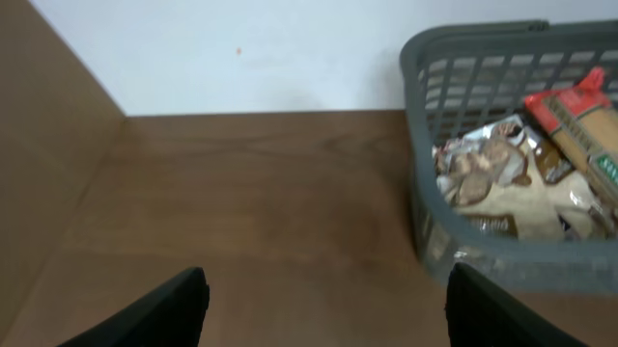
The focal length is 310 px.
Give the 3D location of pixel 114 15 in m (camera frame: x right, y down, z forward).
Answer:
(-0.370, -0.296, 0.580)

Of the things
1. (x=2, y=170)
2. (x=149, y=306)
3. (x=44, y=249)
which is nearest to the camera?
(x=149, y=306)

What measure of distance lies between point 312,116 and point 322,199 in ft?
0.722

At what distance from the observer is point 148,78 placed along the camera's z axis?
2.283 feet

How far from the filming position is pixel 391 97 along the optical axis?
677mm

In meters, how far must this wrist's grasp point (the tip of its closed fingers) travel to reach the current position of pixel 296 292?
0.440

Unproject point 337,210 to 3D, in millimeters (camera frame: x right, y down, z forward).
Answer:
(47, 68, 581)

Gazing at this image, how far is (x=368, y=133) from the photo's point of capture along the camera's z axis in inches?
26.57

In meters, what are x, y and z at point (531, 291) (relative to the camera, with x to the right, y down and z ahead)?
(0.329, 0.177, 0.466)

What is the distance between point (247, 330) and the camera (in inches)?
18.97

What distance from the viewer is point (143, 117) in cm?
79.0

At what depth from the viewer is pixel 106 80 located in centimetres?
71.0

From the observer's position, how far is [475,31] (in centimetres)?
39.0

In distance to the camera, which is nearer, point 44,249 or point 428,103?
point 428,103

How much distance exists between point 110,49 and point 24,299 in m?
0.497

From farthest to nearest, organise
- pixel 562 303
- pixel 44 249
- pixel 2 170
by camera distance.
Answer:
pixel 44 249
pixel 2 170
pixel 562 303

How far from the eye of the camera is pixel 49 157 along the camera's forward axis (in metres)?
0.600

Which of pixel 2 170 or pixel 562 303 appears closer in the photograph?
pixel 562 303

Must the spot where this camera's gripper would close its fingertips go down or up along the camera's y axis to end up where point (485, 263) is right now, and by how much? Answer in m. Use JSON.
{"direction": "down", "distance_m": 0.062}

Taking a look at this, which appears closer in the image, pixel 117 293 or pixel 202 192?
pixel 117 293

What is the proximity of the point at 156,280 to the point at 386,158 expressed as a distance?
0.482 meters

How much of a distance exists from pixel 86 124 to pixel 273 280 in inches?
21.39

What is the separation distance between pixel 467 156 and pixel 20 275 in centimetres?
78.4

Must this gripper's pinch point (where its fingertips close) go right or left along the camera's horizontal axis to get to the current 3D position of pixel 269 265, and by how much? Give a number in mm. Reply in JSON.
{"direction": "left", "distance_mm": 71}

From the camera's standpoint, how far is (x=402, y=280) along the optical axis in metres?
0.497

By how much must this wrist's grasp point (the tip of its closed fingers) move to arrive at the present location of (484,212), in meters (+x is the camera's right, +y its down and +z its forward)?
(0.237, 0.019, 0.332)

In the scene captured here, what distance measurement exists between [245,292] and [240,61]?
443 mm
